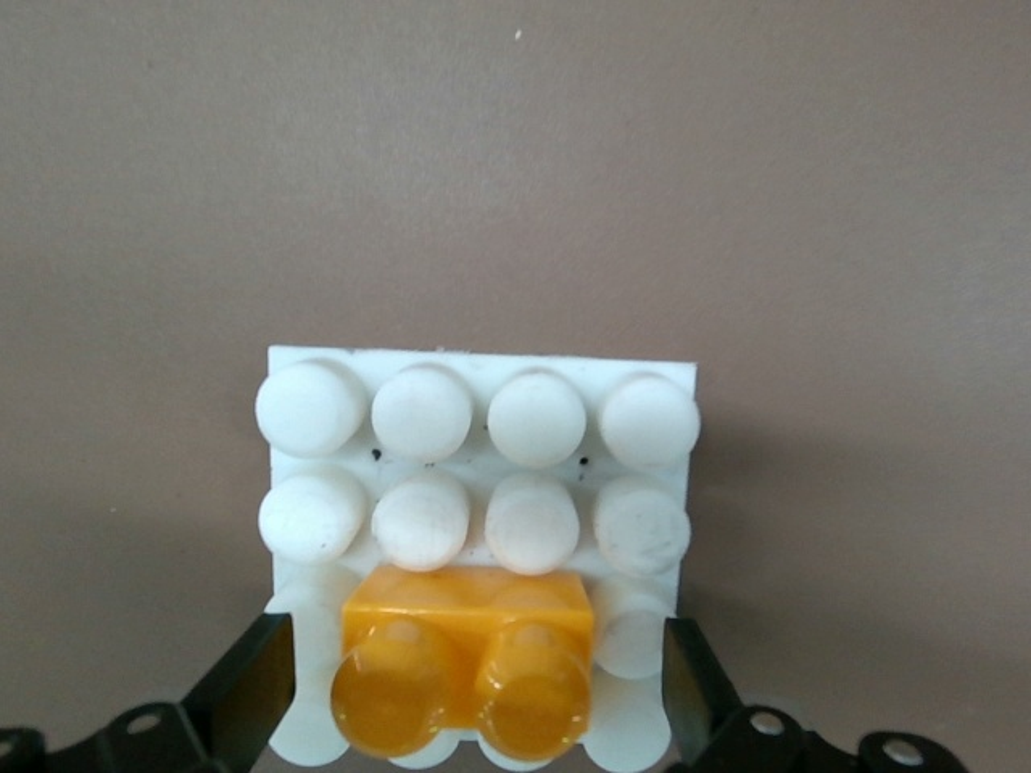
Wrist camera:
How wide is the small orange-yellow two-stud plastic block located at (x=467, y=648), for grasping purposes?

4 cm

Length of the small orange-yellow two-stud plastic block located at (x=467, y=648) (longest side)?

6 cm

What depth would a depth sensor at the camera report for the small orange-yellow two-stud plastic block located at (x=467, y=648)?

16 cm

